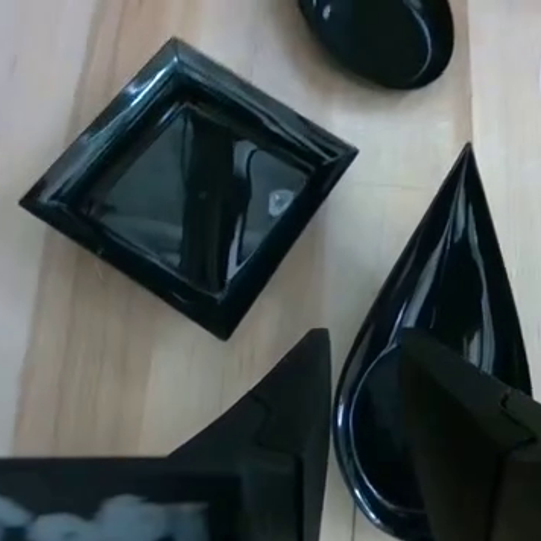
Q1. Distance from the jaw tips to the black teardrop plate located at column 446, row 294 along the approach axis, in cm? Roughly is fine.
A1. 2 cm.

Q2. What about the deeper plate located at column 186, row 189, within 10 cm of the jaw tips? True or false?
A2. True.

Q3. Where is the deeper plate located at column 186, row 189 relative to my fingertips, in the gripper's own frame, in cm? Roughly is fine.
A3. Left by 5 cm / up by 3 cm / forward by 4 cm.

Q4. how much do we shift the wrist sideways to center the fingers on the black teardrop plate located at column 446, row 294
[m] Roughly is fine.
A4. Right by 0.02 m.

